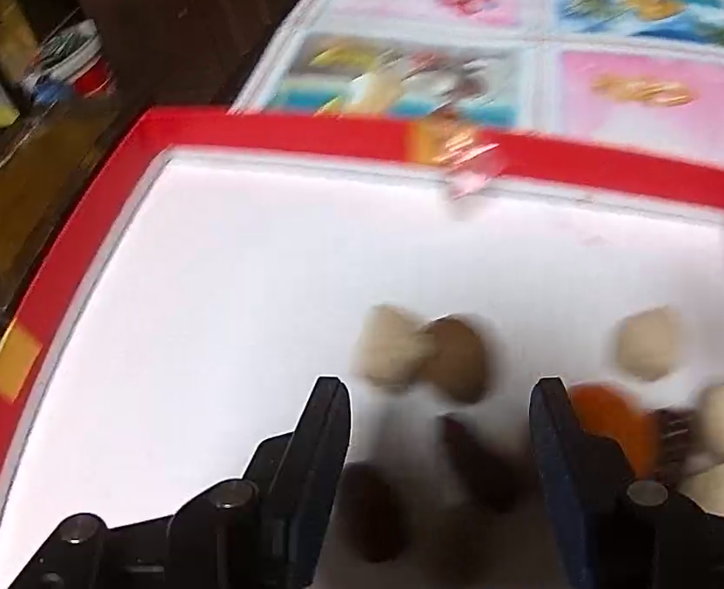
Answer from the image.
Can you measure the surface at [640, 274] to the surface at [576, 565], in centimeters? It comes to 12.8 cm.
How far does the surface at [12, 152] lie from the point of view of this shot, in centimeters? I'd estimate 83.3 cm.
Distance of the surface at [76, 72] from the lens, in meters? It's 1.375 m away.
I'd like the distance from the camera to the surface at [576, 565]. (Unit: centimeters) Somewhere near 7.2 cm.
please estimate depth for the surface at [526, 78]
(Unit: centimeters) The depth is 24.5 cm.
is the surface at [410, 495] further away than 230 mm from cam No
